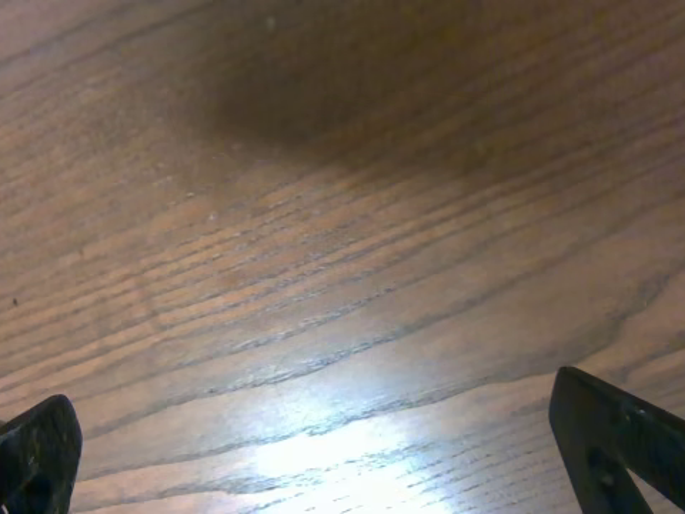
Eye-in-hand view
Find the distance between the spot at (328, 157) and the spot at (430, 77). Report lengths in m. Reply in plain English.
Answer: From the spot at (328, 157) to the spot at (430, 77) it is 0.049 m.
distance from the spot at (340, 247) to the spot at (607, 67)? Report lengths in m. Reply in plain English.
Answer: The vector from the spot at (340, 247) to the spot at (607, 67) has a length of 0.119 m.
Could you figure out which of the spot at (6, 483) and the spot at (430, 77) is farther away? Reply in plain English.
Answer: Between the spot at (6, 483) and the spot at (430, 77), the object deeper in the scene is the spot at (430, 77).
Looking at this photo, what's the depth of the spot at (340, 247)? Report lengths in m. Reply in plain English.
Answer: Relative to the camera, the spot at (340, 247) sits at a depth of 0.185 m.
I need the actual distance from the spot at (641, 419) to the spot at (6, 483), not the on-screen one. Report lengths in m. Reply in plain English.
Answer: distance from the spot at (641, 419) to the spot at (6, 483) is roughly 0.100 m
